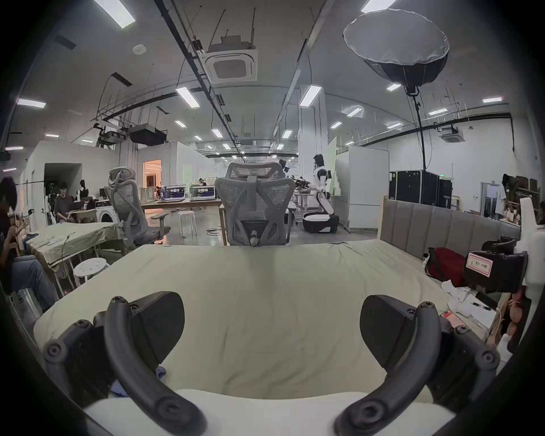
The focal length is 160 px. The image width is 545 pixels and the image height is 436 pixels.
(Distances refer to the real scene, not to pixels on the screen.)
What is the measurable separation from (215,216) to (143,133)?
175.95 inches

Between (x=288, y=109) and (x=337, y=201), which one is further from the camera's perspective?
(x=288, y=109)

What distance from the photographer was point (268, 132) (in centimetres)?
763.4

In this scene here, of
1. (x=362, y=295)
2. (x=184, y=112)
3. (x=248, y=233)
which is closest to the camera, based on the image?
(x=362, y=295)

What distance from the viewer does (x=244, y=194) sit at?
965 mm

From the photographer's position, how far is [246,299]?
1.838ft

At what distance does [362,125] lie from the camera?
6.036 metres

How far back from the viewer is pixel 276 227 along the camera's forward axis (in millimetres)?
1214

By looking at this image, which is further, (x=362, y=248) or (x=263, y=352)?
(x=362, y=248)

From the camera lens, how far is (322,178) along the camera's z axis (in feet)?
9.470

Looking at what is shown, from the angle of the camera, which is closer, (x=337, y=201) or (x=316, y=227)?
(x=316, y=227)

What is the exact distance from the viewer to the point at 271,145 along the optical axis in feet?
25.281

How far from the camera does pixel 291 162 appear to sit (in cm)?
749.8

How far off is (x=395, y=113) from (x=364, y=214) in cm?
671.7

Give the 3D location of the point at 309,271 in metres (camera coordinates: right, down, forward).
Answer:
(0.185, 0.267, 0.779)

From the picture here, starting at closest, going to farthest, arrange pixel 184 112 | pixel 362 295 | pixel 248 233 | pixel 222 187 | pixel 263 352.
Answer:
pixel 263 352 < pixel 362 295 < pixel 222 187 < pixel 248 233 < pixel 184 112

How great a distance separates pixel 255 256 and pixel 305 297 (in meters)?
0.457

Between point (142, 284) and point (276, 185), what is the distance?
2.991ft

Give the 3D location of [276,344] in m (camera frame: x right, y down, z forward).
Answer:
(0.008, 0.349, 0.361)

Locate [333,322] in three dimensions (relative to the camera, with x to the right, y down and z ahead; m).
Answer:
(0.197, 0.337, 0.431)

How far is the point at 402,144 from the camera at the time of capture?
5.116m

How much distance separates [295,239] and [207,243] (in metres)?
1.482

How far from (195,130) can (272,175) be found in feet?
25.640
